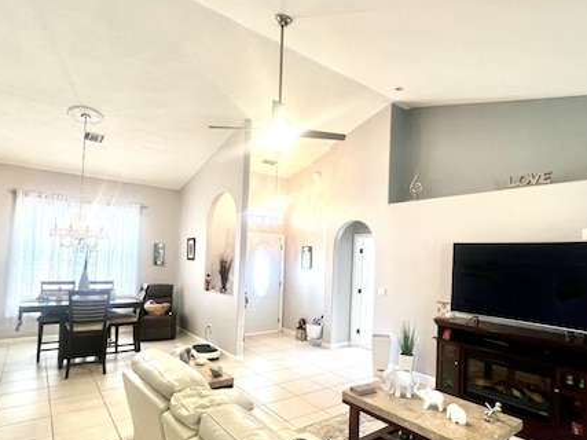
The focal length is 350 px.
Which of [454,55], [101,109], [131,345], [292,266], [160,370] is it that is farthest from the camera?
[292,266]

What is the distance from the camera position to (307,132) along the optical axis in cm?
331

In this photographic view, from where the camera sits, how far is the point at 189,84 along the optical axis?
4346 mm

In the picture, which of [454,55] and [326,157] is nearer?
[454,55]

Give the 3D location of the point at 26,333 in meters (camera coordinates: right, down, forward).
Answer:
(-4.39, 1.93, 6.04)

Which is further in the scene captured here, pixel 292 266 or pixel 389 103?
pixel 292 266

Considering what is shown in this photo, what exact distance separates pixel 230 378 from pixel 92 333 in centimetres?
264

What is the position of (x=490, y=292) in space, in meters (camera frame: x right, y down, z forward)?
(2.03, 0.75, 3.37)

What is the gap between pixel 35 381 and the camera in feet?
13.6

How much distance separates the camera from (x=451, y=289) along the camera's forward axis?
12.6 ft

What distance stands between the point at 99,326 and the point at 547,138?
5.94 metres

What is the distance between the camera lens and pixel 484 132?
14.7 feet

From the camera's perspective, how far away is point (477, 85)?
3.91m

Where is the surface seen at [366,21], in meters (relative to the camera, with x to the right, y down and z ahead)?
(0.63, -1.63, 3.01)

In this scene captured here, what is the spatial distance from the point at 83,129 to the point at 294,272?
4.11m

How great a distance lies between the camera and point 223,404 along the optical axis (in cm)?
146

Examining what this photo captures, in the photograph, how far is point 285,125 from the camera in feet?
10.2

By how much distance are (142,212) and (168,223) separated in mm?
525

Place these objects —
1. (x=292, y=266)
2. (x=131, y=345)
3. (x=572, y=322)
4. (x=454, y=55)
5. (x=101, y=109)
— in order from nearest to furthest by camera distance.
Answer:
(x=572, y=322) → (x=454, y=55) → (x=101, y=109) → (x=131, y=345) → (x=292, y=266)

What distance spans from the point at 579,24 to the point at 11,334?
808 centimetres

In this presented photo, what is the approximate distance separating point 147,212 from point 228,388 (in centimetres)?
529

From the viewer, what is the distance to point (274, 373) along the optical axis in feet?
14.7

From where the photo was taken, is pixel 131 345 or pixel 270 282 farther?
pixel 270 282
